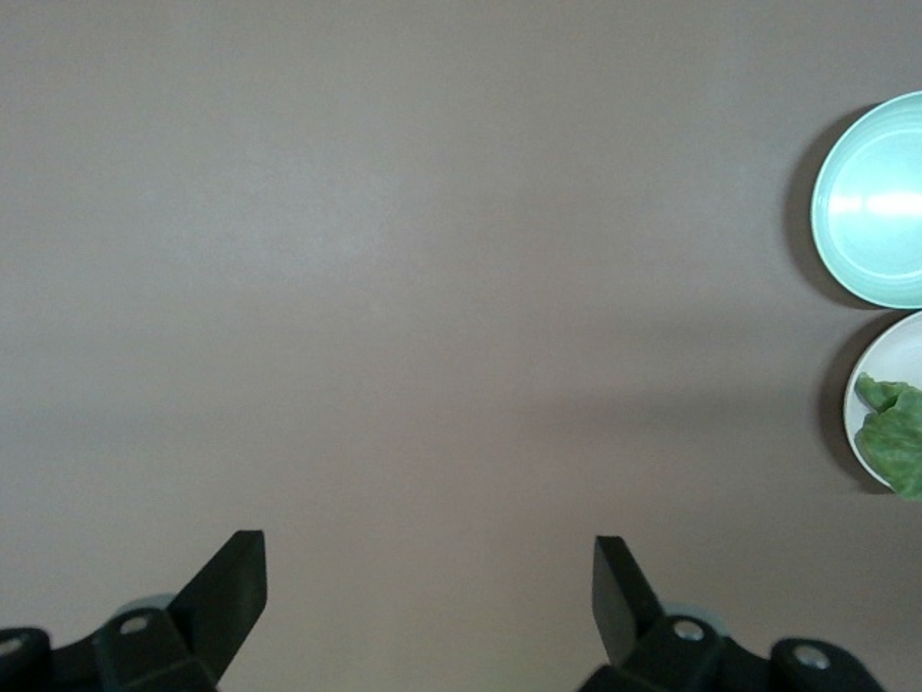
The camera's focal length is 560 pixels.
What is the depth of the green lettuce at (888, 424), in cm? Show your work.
True size ~ 10.1 cm
Edge pixels: (888, 382), (888, 482)
Size in the image = 482 - 382 = 100 px
Distance from the camera = focal length * true size / size in the image = 560 * 10.1 / 100 = 56.6 cm
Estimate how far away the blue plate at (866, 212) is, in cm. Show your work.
True size ~ 17.1 cm
Edge pixels: (866, 114), (866, 299)
Size in the image = 299 - 114 = 185 px
Distance from the camera = focal length * true size / size in the image = 560 * 17.1 / 185 = 51.8 cm
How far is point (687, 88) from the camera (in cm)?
53.4
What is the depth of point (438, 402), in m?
0.59
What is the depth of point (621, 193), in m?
0.55
